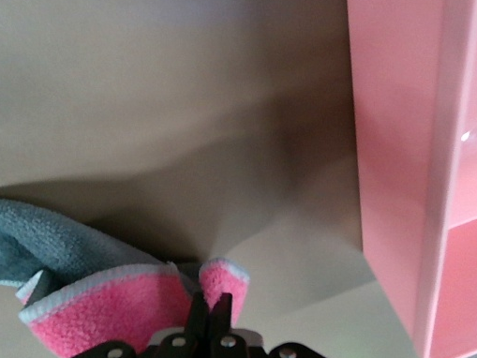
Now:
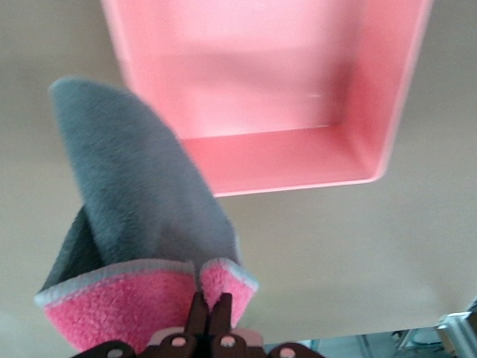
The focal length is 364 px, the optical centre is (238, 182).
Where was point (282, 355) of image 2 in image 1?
on the gripper
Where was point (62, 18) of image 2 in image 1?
[233, 151]
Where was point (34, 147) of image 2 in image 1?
hidden
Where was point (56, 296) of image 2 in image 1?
moved
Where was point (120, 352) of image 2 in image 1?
on the gripper
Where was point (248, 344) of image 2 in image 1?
on the gripper
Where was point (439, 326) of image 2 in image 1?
out of view
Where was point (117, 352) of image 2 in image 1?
on the gripper
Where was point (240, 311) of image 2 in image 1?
moved
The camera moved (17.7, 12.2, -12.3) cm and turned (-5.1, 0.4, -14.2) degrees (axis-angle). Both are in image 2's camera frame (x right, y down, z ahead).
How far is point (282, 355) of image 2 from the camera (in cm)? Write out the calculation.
Match in image 1: it moves with the camera, so can't triangulate
Estimated depth ≈ 10.8 cm
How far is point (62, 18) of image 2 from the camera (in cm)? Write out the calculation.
Match in image 1: (233, 151)
Lens distortion: small
With the camera's turn undone = (233, 151) rotated by (5.1, -0.4, 14.2) degrees = (242, 118)
Parallax in x = 242 − 62 = 180 px
Pixels from centre = 242 − 238 = 4 px
Depth = (focal length × move right − pixels from centre × move ahead) ÷ parallax = (364 × 17.7 − 4 × (-12.3)) ÷ 180 = (6442.8 − (-49.2)) ÷ 180 = 6492 ÷ 180 = 36.1 cm
